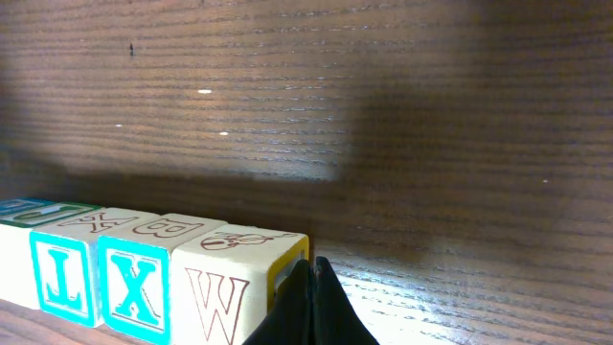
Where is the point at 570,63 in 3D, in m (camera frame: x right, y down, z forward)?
(0.075, -0.030, 0.087)

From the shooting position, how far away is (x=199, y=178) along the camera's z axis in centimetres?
12.3

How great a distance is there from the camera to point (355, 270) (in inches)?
4.32

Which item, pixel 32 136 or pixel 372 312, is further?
pixel 32 136

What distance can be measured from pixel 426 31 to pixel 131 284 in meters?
0.12

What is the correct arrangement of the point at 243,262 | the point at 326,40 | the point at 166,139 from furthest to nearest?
the point at 166,139 > the point at 326,40 > the point at 243,262

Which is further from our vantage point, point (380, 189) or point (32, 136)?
point (32, 136)

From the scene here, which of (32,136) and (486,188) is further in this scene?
(32,136)

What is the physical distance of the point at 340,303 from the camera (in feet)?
0.22

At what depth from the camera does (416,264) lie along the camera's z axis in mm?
104

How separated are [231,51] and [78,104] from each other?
7.8 centimetres

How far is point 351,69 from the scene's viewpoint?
0.10 metres

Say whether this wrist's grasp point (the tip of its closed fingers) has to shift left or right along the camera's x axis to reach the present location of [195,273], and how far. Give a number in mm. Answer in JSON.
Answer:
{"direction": "left", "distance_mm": 29}

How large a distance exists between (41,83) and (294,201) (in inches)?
5.10

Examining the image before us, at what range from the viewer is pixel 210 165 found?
121 mm

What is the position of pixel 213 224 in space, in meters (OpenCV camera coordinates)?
(-0.032, 0.019, 0.111)

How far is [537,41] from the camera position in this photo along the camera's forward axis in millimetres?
88

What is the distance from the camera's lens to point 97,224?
109 millimetres

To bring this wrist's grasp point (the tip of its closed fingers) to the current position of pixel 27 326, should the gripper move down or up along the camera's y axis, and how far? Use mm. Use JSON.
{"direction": "down", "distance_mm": 46}

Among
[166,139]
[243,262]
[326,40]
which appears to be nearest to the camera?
[243,262]

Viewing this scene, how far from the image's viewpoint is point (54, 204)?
0.447ft

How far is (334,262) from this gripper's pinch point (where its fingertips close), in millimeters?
20

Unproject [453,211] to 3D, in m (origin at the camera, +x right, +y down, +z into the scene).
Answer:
(0.048, 0.013, 0.099)

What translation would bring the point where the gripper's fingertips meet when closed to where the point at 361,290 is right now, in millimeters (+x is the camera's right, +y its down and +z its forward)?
(21, 8, 15)

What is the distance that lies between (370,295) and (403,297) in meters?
0.01

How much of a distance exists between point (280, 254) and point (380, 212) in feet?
0.12

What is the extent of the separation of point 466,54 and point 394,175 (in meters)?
0.04
